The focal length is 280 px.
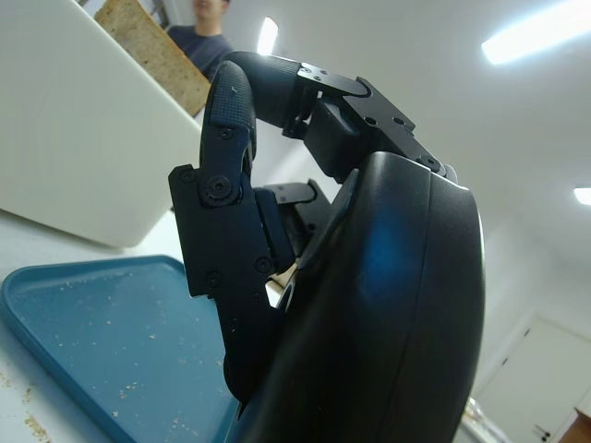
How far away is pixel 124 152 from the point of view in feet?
0.780

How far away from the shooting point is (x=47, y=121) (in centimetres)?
18.9

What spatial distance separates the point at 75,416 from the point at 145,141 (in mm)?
201

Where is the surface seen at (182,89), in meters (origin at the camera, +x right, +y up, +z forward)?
(-0.105, 0.129, 0.279)

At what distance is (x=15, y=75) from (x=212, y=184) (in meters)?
0.188

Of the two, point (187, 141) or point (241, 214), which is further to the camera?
point (187, 141)

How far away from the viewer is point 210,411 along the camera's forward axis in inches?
7.59

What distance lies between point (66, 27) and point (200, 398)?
0.261 meters

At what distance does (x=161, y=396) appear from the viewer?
0.572 feet

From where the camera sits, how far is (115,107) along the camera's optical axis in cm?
21.4

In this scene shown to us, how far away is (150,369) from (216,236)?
0.545 ft

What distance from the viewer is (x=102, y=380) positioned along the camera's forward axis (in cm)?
15.4

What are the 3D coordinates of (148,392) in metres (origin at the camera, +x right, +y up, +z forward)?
(-0.085, -0.109, 0.170)

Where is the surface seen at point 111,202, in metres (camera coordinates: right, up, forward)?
(-0.160, 0.013, 0.254)

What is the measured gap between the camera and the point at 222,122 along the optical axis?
8.1 centimetres

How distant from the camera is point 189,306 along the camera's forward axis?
29.5cm

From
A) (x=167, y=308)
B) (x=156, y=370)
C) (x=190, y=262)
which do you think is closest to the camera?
(x=190, y=262)

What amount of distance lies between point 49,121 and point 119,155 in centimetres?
5.4

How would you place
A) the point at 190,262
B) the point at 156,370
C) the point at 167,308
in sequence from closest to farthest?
the point at 190,262, the point at 156,370, the point at 167,308

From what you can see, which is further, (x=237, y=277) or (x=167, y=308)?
(x=167, y=308)

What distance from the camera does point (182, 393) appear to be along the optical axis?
0.618 feet

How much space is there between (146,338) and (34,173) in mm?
147

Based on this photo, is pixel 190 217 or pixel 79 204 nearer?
pixel 190 217
